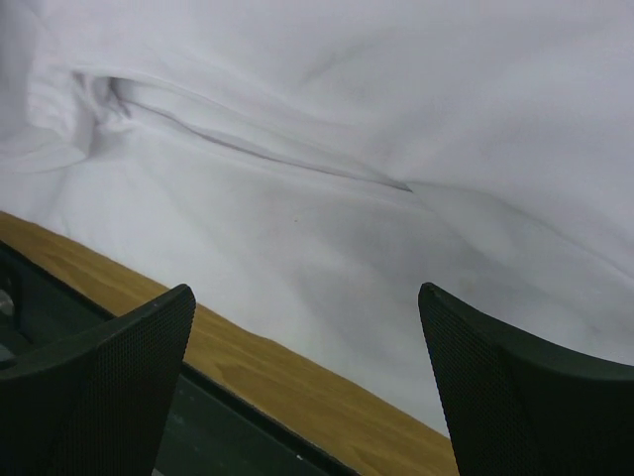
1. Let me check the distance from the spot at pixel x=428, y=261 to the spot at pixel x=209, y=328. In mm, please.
About 159 mm.
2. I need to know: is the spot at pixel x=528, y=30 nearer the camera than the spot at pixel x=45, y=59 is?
Yes.
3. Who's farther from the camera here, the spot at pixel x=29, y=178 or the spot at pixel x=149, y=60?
The spot at pixel x=29, y=178.
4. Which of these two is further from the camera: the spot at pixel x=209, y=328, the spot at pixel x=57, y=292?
The spot at pixel x=57, y=292.
